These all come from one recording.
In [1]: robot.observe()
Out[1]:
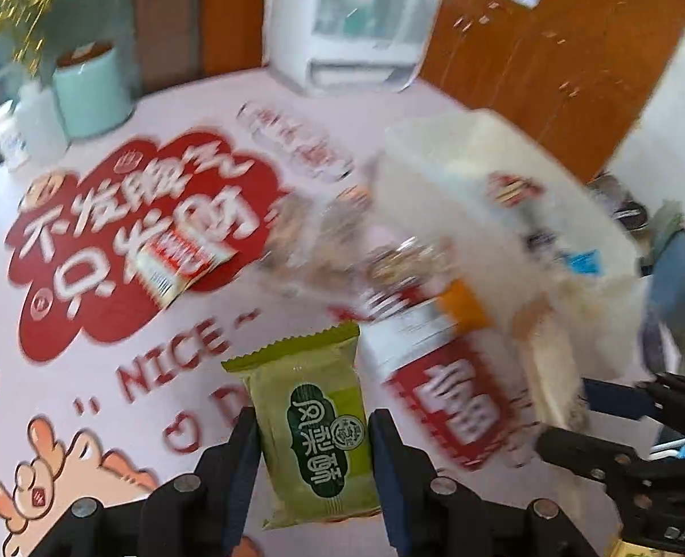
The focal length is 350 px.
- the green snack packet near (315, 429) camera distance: 10cm
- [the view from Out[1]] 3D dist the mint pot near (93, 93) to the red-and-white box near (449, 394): 56cm
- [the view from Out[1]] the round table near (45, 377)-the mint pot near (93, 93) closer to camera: the round table
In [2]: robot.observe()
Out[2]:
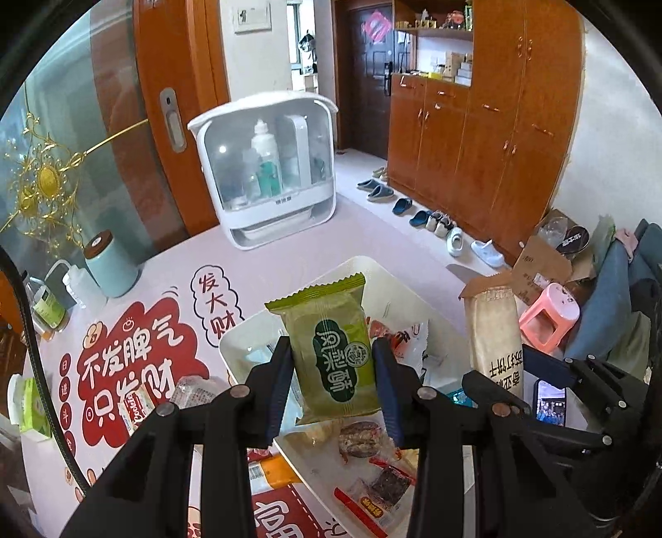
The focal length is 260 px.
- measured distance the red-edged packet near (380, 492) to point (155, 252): 74cm
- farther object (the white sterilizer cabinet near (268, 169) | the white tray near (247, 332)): the white sterilizer cabinet
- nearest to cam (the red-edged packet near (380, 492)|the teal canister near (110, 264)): the red-edged packet
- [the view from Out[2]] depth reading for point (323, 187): 50cm
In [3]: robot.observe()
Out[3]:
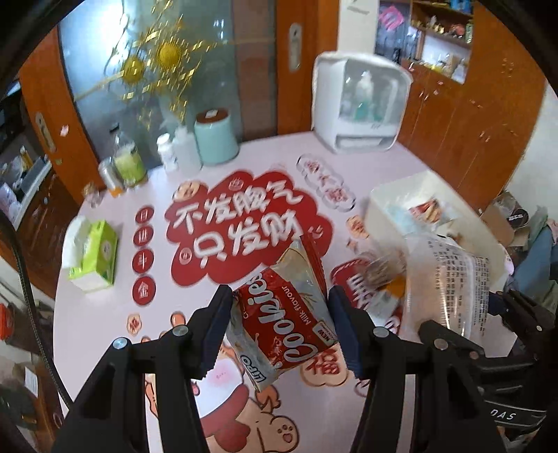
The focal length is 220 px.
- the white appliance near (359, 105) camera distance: 49cm
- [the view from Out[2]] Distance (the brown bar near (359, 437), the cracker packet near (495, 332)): 19cm
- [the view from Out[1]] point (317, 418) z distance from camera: 11cm
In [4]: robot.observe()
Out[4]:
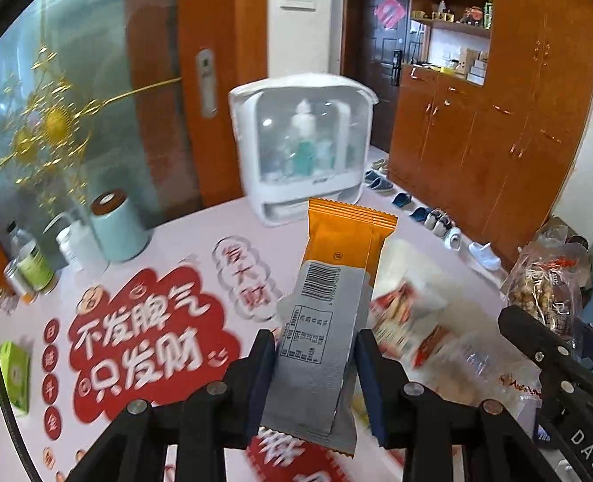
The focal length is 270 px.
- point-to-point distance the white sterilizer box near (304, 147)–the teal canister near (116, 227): 41cm
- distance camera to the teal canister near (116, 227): 46cm
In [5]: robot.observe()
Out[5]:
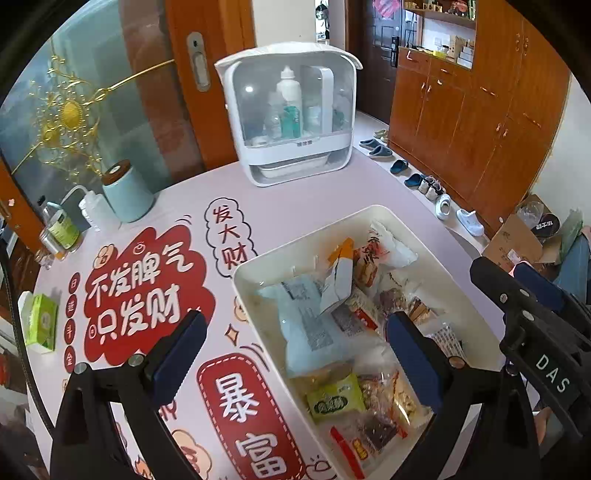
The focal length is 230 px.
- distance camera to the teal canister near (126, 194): 41cm
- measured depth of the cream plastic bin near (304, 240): 30cm
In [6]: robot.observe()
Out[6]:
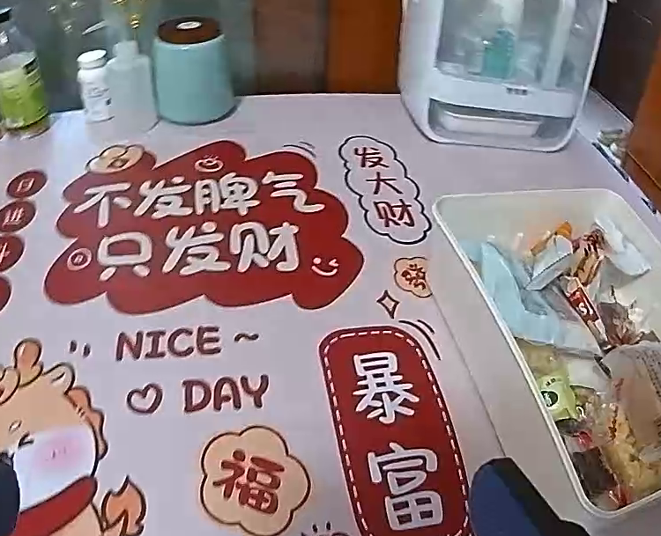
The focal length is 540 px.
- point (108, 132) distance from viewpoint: 71cm
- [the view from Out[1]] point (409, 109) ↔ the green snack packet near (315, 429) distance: 60cm
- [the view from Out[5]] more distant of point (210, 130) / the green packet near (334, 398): point (210, 130)
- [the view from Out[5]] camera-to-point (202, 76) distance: 38cm
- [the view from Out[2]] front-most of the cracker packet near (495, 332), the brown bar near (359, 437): the cracker packet
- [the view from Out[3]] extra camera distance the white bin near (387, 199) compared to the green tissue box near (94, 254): 10cm
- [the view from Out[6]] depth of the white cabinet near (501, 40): 67cm
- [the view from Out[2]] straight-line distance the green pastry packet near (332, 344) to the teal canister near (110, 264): 56cm
